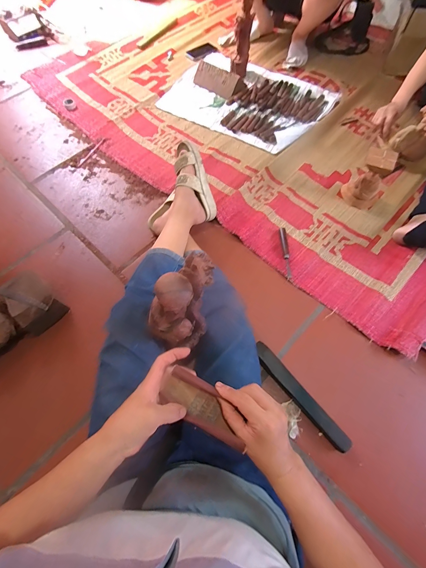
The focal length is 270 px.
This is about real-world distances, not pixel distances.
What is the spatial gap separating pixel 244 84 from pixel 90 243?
36.66 inches

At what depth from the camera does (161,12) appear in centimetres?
149.5

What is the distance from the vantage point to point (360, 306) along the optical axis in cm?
76.8

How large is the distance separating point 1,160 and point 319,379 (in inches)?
51.94

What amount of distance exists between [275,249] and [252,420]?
605 millimetres

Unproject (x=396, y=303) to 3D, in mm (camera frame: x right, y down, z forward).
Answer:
(519, 55, 770)

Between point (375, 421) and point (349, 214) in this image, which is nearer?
point (375, 421)

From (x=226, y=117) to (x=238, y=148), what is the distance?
6.77 inches

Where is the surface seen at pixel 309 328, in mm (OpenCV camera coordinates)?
(266, 122, 749)

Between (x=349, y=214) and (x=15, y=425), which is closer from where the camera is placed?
(x=15, y=425)

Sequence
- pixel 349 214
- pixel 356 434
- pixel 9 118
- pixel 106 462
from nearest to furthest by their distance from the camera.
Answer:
pixel 106 462 → pixel 356 434 → pixel 349 214 → pixel 9 118

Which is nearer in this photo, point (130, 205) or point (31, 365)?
point (31, 365)

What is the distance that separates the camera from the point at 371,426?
2.120ft

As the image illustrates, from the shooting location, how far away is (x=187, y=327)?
1.428 ft

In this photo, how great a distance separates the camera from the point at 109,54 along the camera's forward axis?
1299 mm

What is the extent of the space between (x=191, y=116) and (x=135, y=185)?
0.42 metres

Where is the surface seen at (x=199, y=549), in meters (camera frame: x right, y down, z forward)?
(-0.012, 0.237, 0.243)

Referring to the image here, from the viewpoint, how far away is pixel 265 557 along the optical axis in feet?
0.81

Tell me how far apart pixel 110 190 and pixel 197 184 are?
1.242 feet

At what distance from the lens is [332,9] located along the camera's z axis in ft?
3.42

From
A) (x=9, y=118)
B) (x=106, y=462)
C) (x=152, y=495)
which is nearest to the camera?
(x=106, y=462)

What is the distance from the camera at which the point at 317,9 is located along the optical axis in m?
1.04

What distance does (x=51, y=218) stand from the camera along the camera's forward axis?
0.91 meters
